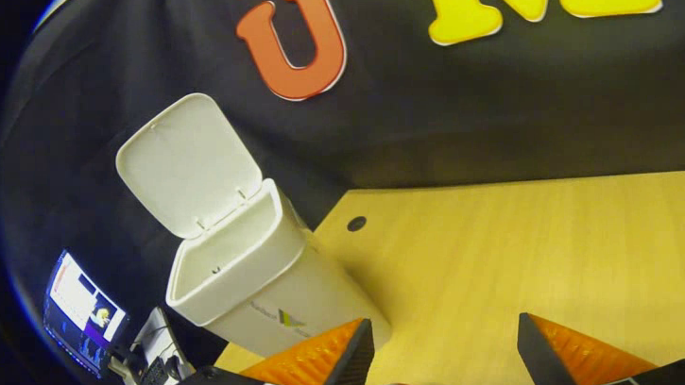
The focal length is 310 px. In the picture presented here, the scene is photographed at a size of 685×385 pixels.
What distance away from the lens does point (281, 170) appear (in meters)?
0.917

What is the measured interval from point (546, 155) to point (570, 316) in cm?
32.3

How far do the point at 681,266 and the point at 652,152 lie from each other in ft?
0.790

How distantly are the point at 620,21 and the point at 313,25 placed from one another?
54.3cm

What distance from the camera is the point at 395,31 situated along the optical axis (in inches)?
17.39

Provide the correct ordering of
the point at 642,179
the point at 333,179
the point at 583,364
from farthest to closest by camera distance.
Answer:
the point at 333,179 > the point at 642,179 > the point at 583,364

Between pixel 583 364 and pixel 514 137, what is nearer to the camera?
pixel 583 364

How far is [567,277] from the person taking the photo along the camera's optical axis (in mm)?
321

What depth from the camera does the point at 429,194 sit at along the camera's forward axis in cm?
66.8

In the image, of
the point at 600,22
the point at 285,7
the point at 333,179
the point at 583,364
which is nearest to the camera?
the point at 583,364

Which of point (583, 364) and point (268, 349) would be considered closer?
point (583, 364)

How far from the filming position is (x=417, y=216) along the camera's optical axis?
0.631 m

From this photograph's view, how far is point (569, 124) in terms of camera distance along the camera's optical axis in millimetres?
368

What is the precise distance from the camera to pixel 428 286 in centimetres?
46.5

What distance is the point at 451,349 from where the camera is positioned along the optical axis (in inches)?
13.72

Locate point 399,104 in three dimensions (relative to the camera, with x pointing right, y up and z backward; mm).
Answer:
(98, 186, -534)

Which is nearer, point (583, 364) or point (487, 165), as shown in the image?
point (583, 364)

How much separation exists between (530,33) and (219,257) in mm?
622

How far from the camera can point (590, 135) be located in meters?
0.358

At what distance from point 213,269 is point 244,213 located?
0.429 feet

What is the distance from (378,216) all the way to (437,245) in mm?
209

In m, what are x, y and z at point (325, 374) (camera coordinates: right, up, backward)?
(-0.014, -0.079, -0.100)

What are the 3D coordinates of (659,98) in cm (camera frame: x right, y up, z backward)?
(44.3, 16.6, -23.3)
